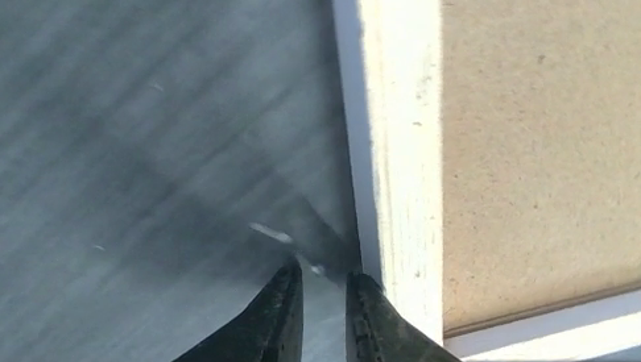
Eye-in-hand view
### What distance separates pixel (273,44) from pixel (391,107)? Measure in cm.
3

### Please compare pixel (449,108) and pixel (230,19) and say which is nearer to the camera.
pixel (230,19)

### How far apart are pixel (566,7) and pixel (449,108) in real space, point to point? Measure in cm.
3

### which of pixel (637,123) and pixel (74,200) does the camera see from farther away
pixel (637,123)

